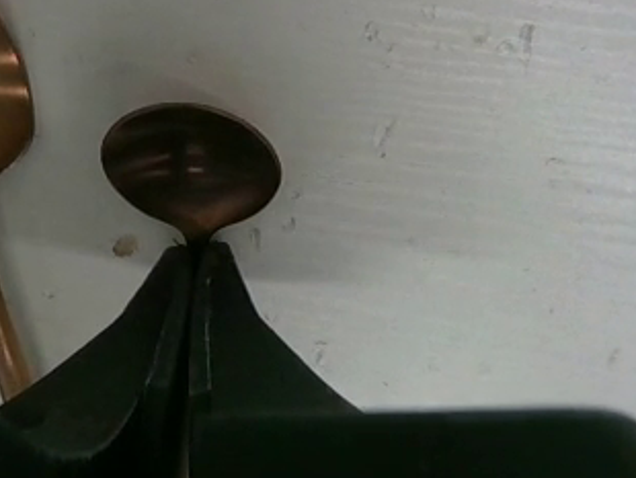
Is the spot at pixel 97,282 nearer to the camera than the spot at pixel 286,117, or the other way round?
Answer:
the spot at pixel 286,117
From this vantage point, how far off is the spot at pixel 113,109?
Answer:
around 13.3 centimeters
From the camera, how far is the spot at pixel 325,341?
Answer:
around 15.9 centimeters
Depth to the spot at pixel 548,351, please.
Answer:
around 15.8 centimeters
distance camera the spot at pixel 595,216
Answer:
around 14.1 centimeters
